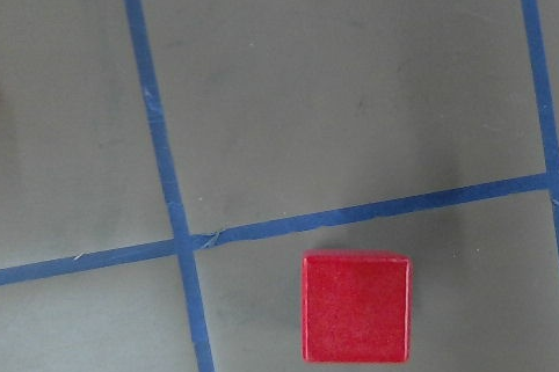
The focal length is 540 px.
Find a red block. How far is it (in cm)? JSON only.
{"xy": [354, 290], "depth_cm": 24.5}
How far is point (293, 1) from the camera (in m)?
0.320
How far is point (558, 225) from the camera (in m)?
0.337
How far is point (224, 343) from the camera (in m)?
0.335
